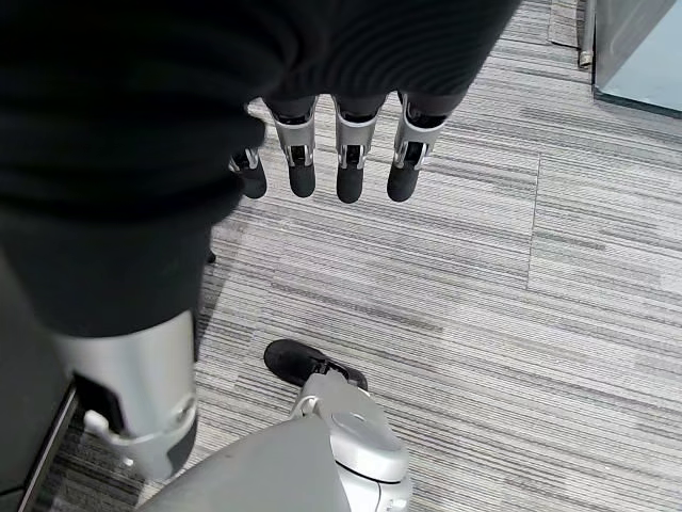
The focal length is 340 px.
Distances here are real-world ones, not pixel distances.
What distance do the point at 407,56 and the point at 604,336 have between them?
0.696m

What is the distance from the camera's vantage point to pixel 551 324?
22.99 inches

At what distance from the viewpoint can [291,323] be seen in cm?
59.6

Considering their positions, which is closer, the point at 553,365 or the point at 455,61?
the point at 455,61

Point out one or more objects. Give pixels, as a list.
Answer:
- grey striped floor [553, 278]

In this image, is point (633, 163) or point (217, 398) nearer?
point (217, 398)

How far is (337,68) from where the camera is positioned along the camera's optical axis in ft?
0.229

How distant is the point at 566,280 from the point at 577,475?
314 mm

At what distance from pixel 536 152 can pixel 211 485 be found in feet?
2.667

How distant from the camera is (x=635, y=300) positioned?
0.591 meters

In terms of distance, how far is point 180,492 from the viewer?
138 millimetres

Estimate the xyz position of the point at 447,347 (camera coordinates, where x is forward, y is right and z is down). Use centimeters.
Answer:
(57.9, 20.8, 13.0)

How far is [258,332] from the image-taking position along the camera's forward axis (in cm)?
59.3

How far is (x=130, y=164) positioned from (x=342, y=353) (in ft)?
1.827

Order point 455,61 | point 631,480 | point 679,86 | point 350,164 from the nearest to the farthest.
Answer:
point 455,61, point 350,164, point 631,480, point 679,86

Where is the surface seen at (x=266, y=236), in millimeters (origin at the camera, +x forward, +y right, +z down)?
(658, -115, -69)

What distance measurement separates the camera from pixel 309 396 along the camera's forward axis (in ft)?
1.255

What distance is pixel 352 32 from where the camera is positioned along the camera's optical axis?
62 millimetres
